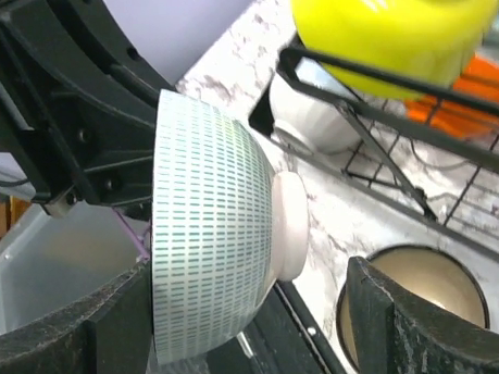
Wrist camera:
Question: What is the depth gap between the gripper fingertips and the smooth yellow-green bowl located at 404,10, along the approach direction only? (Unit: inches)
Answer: That'd be 4.3 inches.

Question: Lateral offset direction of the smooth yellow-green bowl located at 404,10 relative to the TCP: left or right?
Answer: Looks like right.

